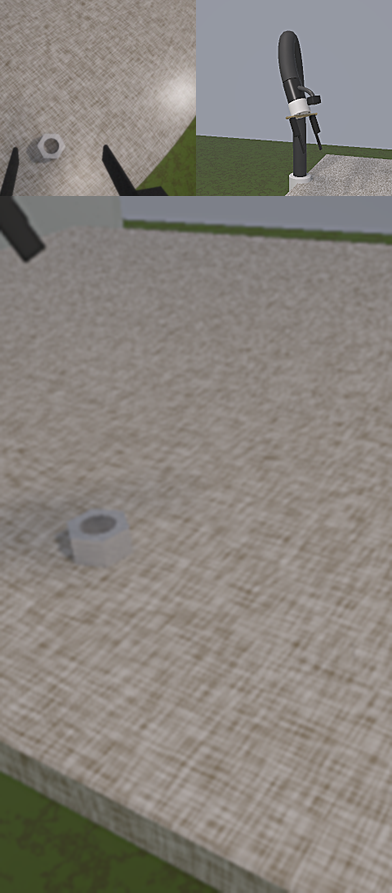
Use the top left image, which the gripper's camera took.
which farther the nut seen at (44, 139) vs the point at (157, 144)	the point at (157, 144)
the nut seen at (44, 139) to the point at (105, 74) straight line	161 mm
the point at (72, 86) depth from viewpoint	357 mm
